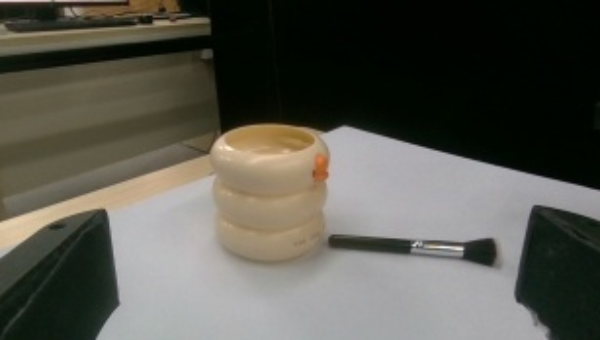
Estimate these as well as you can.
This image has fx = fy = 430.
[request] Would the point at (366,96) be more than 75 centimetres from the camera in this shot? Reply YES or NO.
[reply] YES.
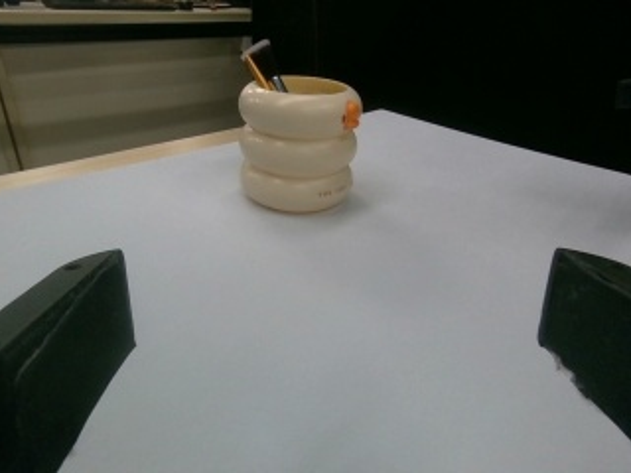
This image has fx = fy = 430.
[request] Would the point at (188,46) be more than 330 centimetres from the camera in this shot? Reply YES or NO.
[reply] NO.
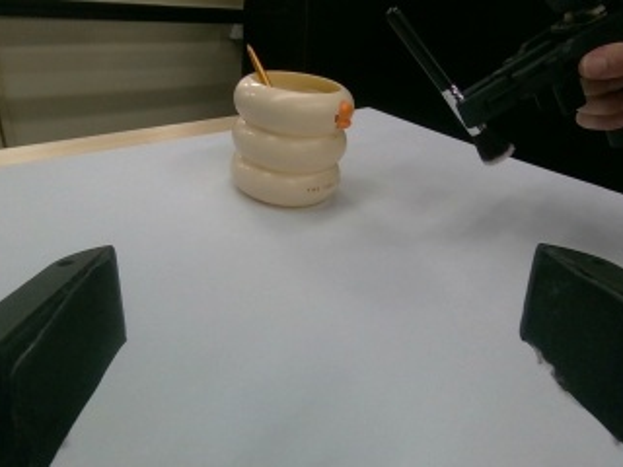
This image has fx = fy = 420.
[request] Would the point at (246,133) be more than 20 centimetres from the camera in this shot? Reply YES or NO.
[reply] YES.
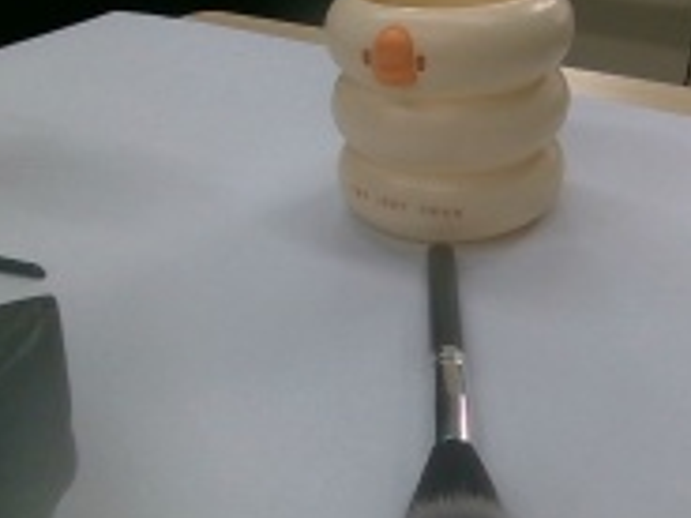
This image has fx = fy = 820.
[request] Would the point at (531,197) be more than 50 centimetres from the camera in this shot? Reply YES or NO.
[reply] NO.
